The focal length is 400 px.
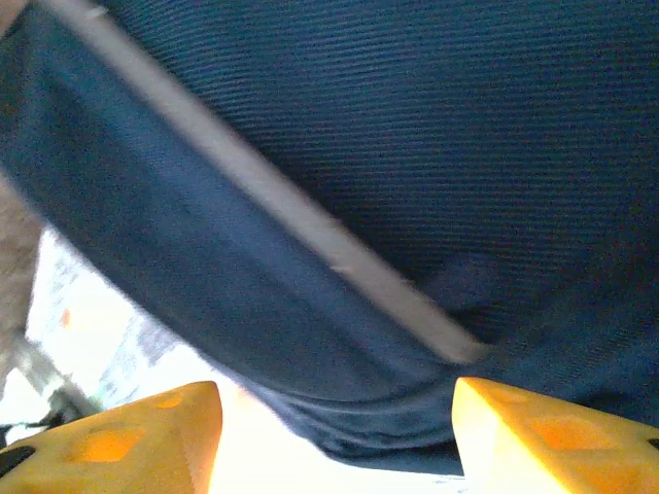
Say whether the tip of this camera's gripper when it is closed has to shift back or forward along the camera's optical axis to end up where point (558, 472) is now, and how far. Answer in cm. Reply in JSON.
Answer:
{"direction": "back", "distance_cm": 3.8}

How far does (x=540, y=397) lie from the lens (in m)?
0.077

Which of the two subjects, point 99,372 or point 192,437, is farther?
point 99,372

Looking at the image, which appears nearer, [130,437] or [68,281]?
[130,437]

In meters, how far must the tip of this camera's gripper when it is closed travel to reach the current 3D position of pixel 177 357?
0.336

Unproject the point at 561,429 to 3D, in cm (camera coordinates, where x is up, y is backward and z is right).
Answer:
(-3.3, -7.1, 4.1)

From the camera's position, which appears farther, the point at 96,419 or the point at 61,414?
the point at 61,414

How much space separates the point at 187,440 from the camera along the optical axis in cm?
7.4

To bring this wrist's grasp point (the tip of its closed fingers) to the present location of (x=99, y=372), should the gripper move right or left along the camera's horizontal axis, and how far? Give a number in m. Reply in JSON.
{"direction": "left", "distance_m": 0.282}

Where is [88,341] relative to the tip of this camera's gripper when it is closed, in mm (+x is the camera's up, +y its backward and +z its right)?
(-84, -410, -310)

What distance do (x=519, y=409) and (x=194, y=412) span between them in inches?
2.40

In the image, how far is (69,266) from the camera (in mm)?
553

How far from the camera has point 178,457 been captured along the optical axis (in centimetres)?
7.0

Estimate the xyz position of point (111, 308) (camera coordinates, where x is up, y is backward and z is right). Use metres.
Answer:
(-0.073, -0.472, -0.261)

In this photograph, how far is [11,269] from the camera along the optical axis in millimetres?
654

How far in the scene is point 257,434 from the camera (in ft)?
1.029

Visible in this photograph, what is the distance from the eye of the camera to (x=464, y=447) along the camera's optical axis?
0.087m

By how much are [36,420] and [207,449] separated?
65.3 cm

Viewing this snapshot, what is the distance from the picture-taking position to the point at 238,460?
0.325 meters

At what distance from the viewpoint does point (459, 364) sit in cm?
12.2

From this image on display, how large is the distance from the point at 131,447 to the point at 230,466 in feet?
0.997

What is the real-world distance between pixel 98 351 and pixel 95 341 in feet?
0.051

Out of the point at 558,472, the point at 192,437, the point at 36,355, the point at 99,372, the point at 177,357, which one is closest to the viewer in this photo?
the point at 558,472

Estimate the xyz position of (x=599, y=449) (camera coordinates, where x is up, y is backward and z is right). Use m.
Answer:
(-0.032, -0.063, 0.042)

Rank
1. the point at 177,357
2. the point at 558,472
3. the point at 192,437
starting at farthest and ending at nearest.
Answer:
the point at 177,357 → the point at 192,437 → the point at 558,472

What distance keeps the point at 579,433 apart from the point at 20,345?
2.632 ft
